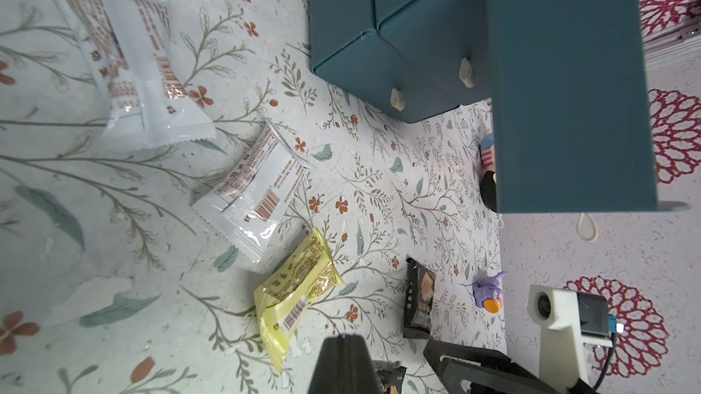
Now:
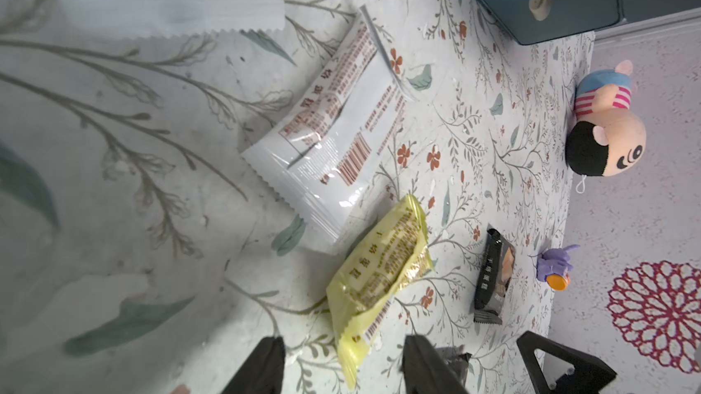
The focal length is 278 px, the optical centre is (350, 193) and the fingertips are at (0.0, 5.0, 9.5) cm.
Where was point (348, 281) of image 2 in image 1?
[269, 287]
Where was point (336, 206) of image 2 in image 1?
[258, 237]
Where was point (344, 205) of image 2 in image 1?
[263, 236]
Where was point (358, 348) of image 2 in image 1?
[280, 337]
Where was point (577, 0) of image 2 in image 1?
[421, 97]
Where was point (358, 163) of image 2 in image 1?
[270, 208]
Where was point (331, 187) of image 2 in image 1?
[252, 223]
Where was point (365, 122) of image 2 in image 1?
[273, 182]
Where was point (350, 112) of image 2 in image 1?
[260, 177]
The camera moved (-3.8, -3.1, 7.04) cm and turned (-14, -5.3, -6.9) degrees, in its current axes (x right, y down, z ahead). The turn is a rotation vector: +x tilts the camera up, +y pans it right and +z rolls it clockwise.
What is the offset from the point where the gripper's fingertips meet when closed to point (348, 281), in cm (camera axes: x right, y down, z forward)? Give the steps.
Same point in image 1: (269, 287)
Lens distortion: small
Corrected for the turn = (269, 287) rotated by (14, 5.3, 6.9) degrees = (293, 207)
Shift in y = 207 − 281 = -74 px
Pixels from centre = 207 − 193 = 14 px
Depth = (focal length × move down − pixels from centre × move ahead) ÷ shift = (278 × (-3.1) − 14 × 7.04) ÷ (-74) = (-861.8 − 98.56) ÷ (-74) = -960.36 ÷ (-74) = 13.0 cm
Right of the camera ≈ -0.1 cm
Down from the camera ≈ 3.8 cm
Offset = (right, down, depth) − fingertips = (-0.1, 3.8, 13.0) − (0.0, 5.0, 9.5) = (-0.1, -1.2, 3.5) cm
Would closing now pinch that exact spot? no
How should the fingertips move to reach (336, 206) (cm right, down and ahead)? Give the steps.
Same point in image 1: (258, 237)
Lens distortion: small
Corrected for the turn = (258, 237) rotated by (14, 5.3, 6.9) degrees = (286, 159)
Shift in x = 286 − 336 = -50 px
Pixels from centre = 286 − 350 = -64 px
Depth = (focal length × move right − pixels from centre × move ahead) ÷ shift = (278 × (-3.8) − (-64) × 7.04) ÷ (-50) = (-1056.4 − (-450.56)) ÷ (-50) = -605.84 ÷ (-50) = 12.1 cm
Right of the camera = (x − centre x) × depth ÷ focal length = (336 − 350) × 12.1 ÷ 278 = -0.6 cm
Down from the camera = (y − centre y) × depth ÷ focal length = (206 − 193) × 12.1 ÷ 278 = 0.6 cm
Offset = (right, down, depth) − fingertips = (-0.6, 0.6, 12.1) − (0.0, 5.0, 9.5) = (-0.6, -4.4, 2.6) cm
Would closing now pinch that exact spot? no
